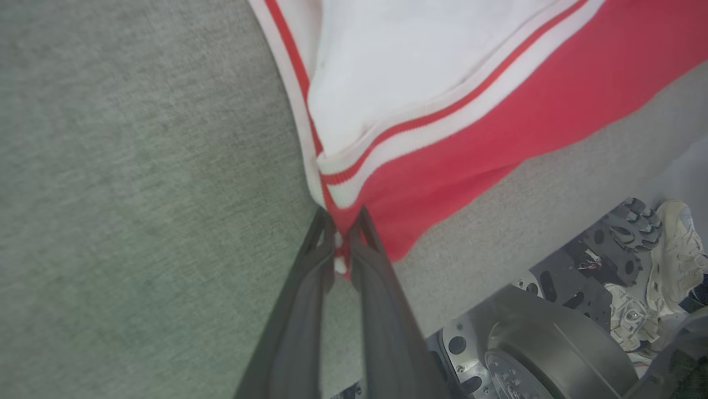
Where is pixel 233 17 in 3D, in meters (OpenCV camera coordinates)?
(-0.040, -0.057, 0.087)

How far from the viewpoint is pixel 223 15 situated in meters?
0.086

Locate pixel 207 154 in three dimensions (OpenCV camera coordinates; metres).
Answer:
(-0.049, -0.012, 0.090)

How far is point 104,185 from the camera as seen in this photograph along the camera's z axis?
0.272 ft

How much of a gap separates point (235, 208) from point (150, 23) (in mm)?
64

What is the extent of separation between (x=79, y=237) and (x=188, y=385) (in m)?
0.069

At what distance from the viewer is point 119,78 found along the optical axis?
8.1cm

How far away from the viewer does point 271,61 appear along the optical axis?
0.091 metres

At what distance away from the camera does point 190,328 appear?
98 mm

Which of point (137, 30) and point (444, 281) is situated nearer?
point (137, 30)

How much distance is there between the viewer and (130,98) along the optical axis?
0.082 m

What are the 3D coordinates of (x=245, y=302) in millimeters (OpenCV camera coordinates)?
(-41, 43, 101)

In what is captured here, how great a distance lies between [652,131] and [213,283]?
0.248 meters

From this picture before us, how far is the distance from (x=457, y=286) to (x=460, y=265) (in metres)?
0.011

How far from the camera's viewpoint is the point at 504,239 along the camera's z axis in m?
0.136

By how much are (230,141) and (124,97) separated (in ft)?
0.111

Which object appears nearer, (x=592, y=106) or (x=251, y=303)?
(x=251, y=303)

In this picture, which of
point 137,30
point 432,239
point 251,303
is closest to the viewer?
point 137,30

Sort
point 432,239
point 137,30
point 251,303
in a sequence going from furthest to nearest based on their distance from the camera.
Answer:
point 432,239 → point 251,303 → point 137,30

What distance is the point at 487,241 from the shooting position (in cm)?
13.3

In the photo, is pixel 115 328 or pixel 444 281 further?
pixel 444 281

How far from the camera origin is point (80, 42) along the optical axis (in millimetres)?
77

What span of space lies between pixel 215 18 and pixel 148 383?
0.135m
